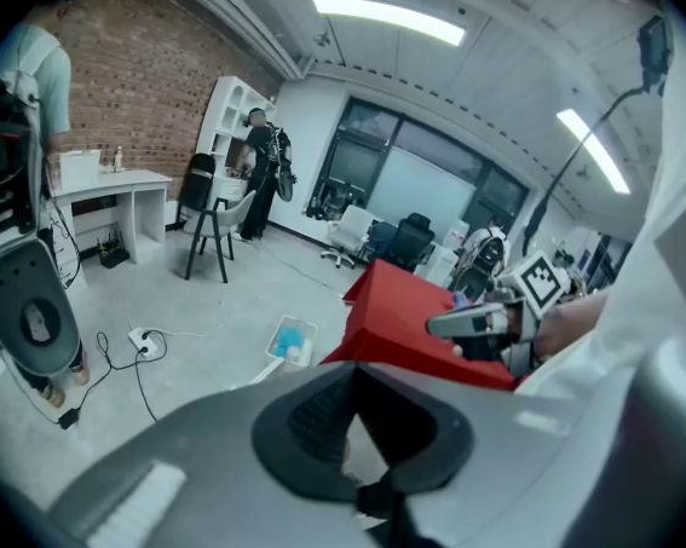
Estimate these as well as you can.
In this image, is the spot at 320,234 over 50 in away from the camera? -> Yes
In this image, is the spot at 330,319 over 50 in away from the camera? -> Yes
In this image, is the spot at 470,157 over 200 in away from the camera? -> No
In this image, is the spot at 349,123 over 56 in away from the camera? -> Yes
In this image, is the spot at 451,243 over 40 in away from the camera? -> Yes
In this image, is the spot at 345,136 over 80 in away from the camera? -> Yes
